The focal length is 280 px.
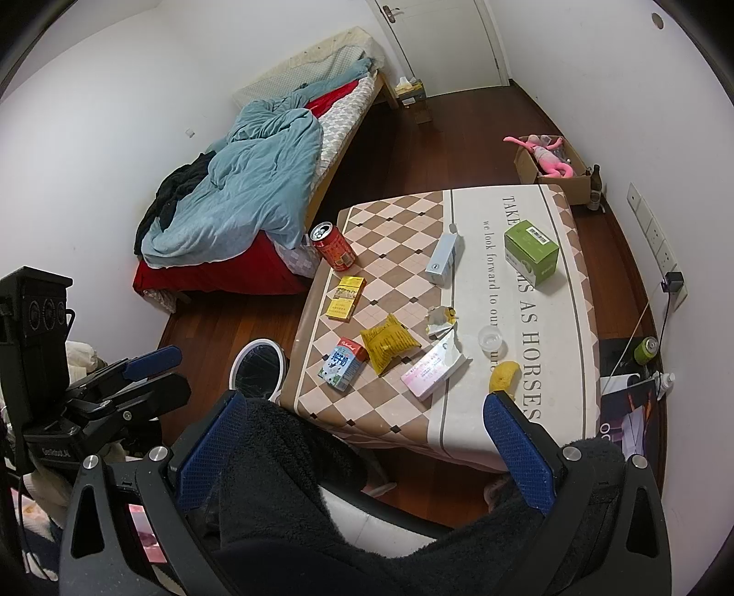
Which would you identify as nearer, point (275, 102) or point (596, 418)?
point (596, 418)

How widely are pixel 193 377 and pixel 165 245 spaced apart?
29.90 inches

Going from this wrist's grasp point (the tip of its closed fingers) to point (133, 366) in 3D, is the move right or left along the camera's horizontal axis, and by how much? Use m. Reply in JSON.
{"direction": "left", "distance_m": 0.188}

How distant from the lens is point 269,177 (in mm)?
926

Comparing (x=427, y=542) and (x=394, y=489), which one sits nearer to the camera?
(x=427, y=542)

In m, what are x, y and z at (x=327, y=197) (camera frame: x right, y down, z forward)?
(-0.237, -0.717, 1.674)

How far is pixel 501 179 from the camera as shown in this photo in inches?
45.40

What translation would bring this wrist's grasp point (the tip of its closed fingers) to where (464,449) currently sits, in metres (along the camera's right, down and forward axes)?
(0.147, 0.170, 0.243)

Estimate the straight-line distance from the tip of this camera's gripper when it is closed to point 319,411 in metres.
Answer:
0.403

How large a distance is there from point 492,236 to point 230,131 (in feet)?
5.902

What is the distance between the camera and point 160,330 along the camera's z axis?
67.37 inches

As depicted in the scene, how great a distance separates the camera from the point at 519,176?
102.5cm

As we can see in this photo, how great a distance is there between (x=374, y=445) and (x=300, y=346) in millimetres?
257

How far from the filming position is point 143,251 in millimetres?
1366

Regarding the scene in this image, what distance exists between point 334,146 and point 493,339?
1056 mm

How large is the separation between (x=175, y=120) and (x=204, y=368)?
2135 mm

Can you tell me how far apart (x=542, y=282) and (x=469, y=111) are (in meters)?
1.948

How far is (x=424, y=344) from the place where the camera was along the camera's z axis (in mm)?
474

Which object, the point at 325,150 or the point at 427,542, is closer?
the point at 427,542

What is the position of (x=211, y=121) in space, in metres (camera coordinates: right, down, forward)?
(-1.489, -1.838, 1.976)

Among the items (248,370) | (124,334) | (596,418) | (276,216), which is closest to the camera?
(596,418)

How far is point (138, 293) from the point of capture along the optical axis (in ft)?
5.068

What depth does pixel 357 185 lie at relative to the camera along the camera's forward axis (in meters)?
1.609

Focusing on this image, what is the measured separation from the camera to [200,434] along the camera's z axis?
7.4 cm

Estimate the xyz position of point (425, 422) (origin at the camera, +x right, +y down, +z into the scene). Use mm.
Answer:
(93, 171, 407)

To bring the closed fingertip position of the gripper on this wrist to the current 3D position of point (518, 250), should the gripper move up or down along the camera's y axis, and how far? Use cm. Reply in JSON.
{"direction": "up", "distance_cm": 13.7}

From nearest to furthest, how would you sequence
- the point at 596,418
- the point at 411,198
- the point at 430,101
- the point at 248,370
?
1. the point at 596,418
2. the point at 411,198
3. the point at 248,370
4. the point at 430,101
